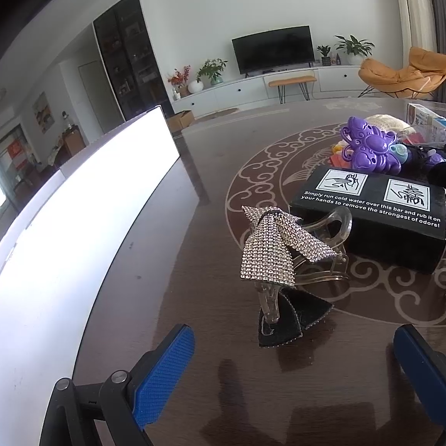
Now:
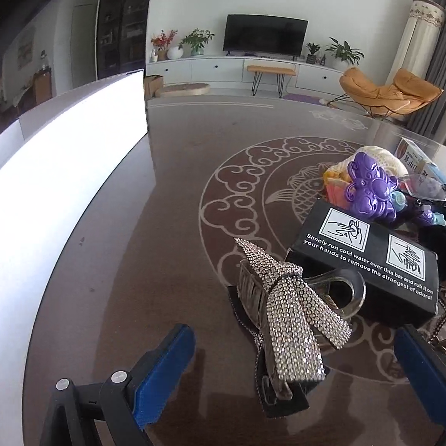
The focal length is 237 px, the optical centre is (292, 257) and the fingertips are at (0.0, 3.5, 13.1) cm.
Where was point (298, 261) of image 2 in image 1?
[299, 214]
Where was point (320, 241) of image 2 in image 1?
[317, 194]
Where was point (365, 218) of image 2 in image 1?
[366, 171]
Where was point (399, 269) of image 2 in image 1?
[398, 204]
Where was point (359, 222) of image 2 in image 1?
[356, 174]
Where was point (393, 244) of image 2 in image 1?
[392, 185]
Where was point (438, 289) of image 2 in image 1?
out of view
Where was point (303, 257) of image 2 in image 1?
[303, 211]
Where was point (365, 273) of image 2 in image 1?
[360, 211]
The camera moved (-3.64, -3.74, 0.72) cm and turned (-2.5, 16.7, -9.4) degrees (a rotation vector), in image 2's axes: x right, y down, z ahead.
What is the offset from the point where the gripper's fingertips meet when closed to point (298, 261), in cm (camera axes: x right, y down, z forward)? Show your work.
Match in image 1: (299, 214)
Lens distortion: small
Without the rotation = (299, 214) rotated by (2.5, -16.7, 9.4) degrees = (237, 198)
Shift in y = 198 - 261 = -63 px
Pixels from centre = 198 - 257 = -59 px
Depth = (focal length × move down - pixels from centre × move ahead) / shift = (237 × (-3.74) - (-59) × 0.72) / (-63) = (-886.38 - (-42.48)) / (-63) = -843.9 / (-63) = 13.4 cm
Right of the camera = (x - centre x) × depth / focal length = (298 - 292) × 13.4 / 237 = 0.3 cm
Down from the camera = (y - centre y) × depth / focal length = (261 - 257) × 13.4 / 237 = 0.2 cm
From the fingertips = (right, down, depth) - fingertips = (0.3, 0.2, 13.4) - (0.0, 3.5, 13.1) = (0.3, -3.3, 0.3) cm
Would closing now pinch that exact spot? no
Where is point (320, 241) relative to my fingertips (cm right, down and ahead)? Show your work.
Match in image 1: (317, 194)
Lens distortion: small
Without the rotation = (317, 194) rotated by (2.5, -16.7, 9.4) degrees = (259, 182)
Shift in x = 259 - 320 = -61 px
Pixels from centre = 259 - 292 = -33 px
Depth = (focal length × move right - pixels from centre × move ahead) / shift = (237 × (-3.64) - (-33) × 0.72) / (-61) = (-862.68 - (-23.76)) / (-61) = -838.92 / (-61) = 13.8 cm
Right of the camera = (x - centre x) × depth / focal length = (320 - 292) × 13.8 / 237 = 1.6 cm
Down from the camera = (y - centre y) × depth / focal length = (241 - 257) × 13.8 / 237 = -0.9 cm
From the fingertips = (right, down, depth) - fingertips = (1.6, -0.9, 13.8) - (0.0, 3.5, 13.1) = (1.6, -4.4, 0.7) cm
Would closing now pinch that exact spot? no
